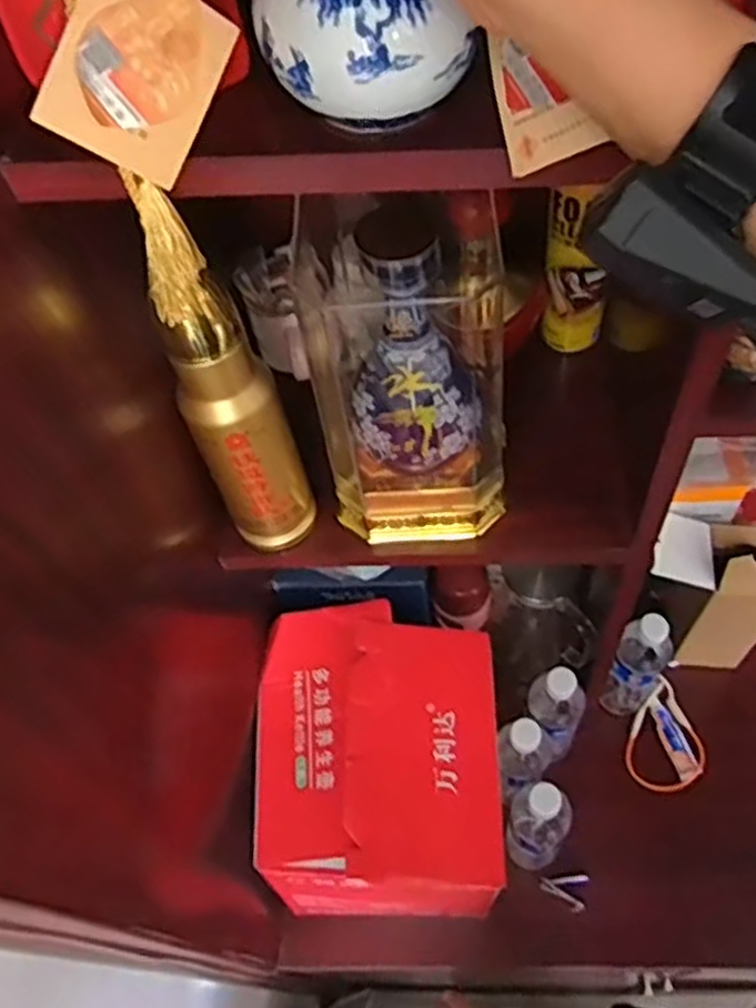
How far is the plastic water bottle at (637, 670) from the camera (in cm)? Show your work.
Opposite edges: (658, 613), (623, 716)
Real span ≈ 13.1 cm
Span in the image = √((658 - 623)² + (716 - 613)²) = 109 px
Focal length ≈ 820 px
Distance from the camera = focal length × real span / span in the image = 820 × 13.1 / 109 = 98.6 cm
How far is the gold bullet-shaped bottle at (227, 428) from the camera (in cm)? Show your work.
Opposite edges: (190, 324), (296, 545)
Real span ≈ 19.1 cm
Span in the image = √((296 - 190)² + (545 - 324)²) = 245 px
Distance from the camera = focal length × real span / span in the image = 820 × 19.1 / 245 = 63.9 cm
